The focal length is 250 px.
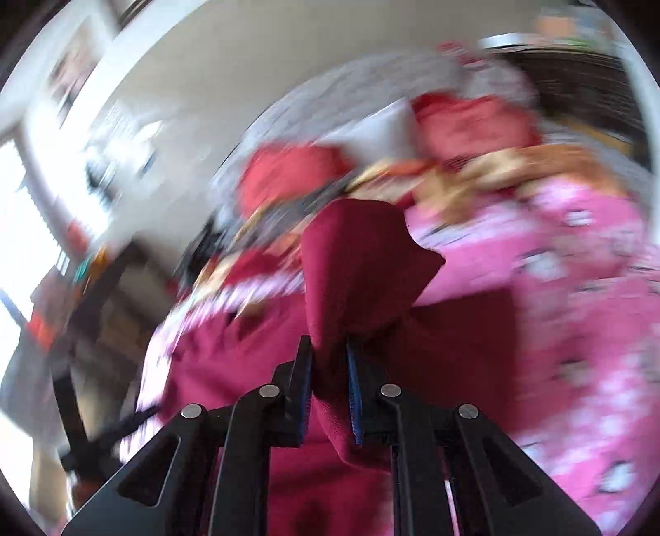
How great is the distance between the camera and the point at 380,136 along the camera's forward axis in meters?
0.635

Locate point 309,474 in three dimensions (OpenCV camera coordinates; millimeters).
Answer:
(-19, 180, 179)

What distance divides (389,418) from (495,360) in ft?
0.532

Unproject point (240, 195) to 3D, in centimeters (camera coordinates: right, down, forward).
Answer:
(-34.1, -30.8, 87.7)

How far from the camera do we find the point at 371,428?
6.5 centimetres

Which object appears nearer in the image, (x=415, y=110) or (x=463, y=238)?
(x=463, y=238)

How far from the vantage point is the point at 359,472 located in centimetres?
16.2

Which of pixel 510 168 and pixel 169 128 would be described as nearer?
pixel 510 168

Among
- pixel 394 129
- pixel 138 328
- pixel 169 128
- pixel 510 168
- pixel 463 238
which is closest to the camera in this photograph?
pixel 463 238

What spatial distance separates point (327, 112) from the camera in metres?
0.717

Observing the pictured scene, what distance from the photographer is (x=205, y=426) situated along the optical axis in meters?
0.061

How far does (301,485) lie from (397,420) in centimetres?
19.4

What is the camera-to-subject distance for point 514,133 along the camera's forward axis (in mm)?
482

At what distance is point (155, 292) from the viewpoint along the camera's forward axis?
5.522 ft

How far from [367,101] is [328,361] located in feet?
2.768

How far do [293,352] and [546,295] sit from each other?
0.916ft

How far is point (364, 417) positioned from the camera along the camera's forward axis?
0.069 meters

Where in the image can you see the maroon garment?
(355, 263)
